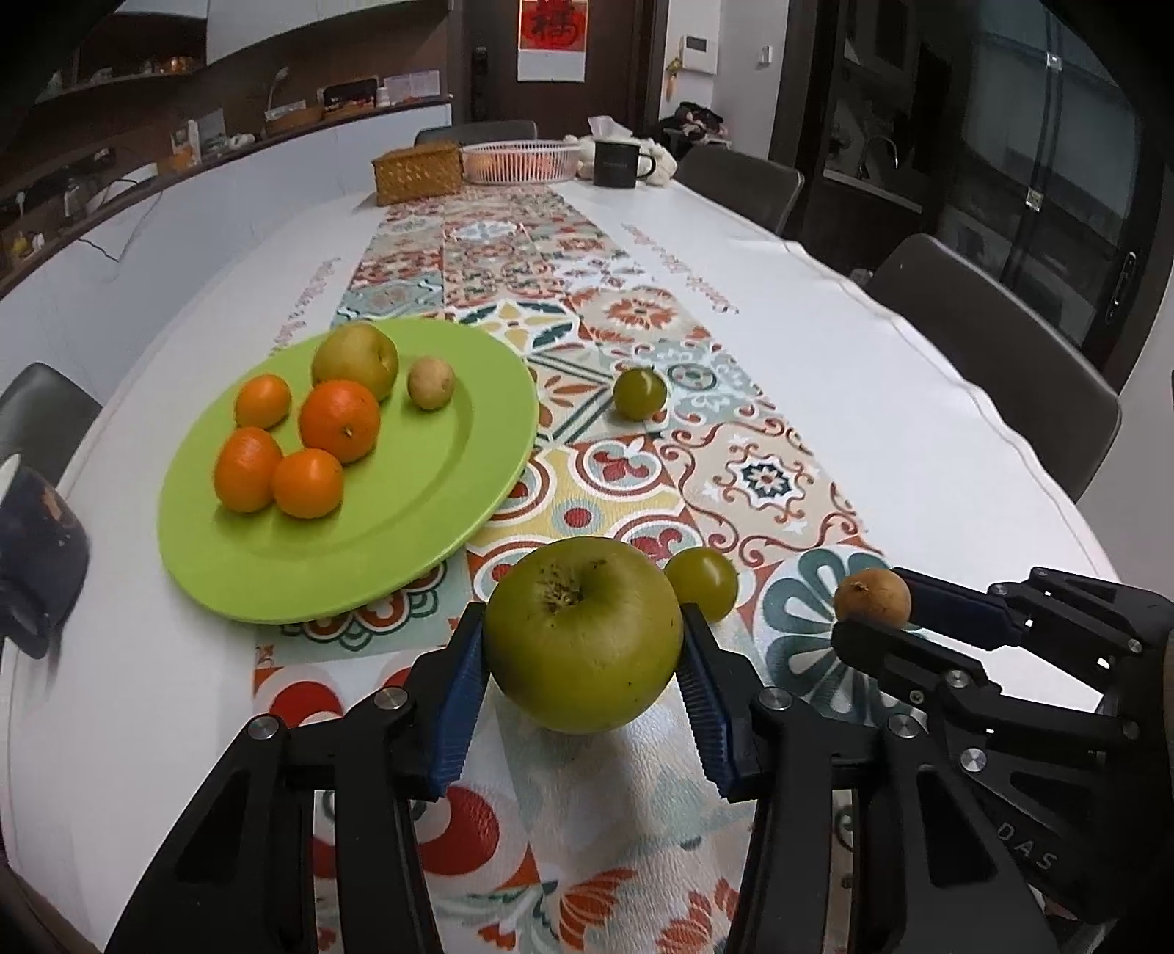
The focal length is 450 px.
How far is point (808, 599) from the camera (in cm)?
17.2
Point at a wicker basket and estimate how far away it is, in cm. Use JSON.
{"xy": [425, 170], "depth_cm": 61.0}
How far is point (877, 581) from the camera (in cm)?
12.4
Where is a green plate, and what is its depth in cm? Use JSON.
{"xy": [438, 472], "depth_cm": 20.2}
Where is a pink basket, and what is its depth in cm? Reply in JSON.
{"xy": [523, 160], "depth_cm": 66.3}
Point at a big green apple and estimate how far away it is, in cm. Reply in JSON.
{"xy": [585, 621], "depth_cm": 9.6}
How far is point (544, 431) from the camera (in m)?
0.233
